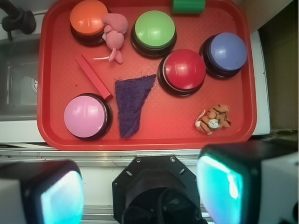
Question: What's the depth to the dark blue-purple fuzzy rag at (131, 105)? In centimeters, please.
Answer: 27

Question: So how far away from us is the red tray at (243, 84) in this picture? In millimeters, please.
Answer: 298

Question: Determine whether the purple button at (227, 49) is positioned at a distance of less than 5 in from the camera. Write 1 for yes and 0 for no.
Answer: 0

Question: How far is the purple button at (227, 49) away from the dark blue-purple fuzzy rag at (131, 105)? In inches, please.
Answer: 8

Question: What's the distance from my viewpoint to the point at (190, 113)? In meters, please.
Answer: 0.29

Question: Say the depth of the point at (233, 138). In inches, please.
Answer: 11

